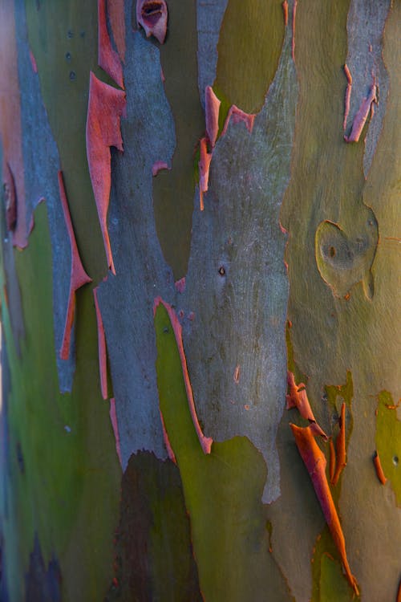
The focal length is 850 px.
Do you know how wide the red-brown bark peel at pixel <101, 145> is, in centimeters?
2.3 centimeters.
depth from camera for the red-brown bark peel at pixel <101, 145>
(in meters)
0.561 meters.
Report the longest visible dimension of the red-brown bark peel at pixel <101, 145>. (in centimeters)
12.5 centimeters.
